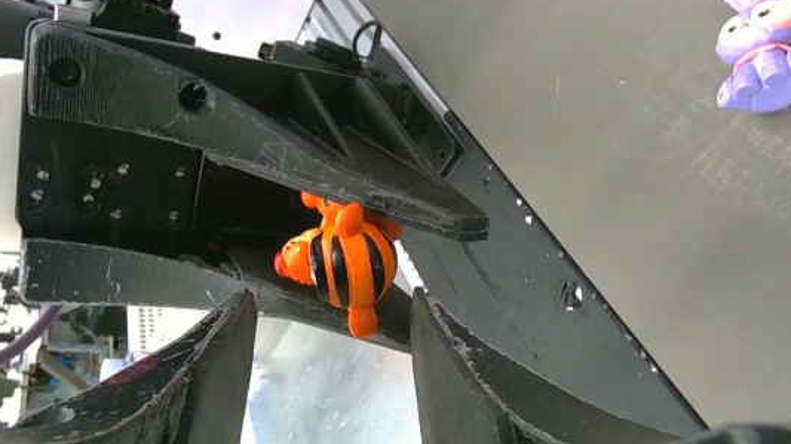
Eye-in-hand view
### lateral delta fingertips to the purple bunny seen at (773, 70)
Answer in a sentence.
In the left-right direction, the purple bunny seen at (773, 70) is displaced from the claw by 0.203 m right.

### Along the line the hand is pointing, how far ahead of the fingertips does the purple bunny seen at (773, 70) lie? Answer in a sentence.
Counting only the direction the gripper points, the purple bunny seen at (773, 70) is ahead of the jaw tips by 0.145 m.

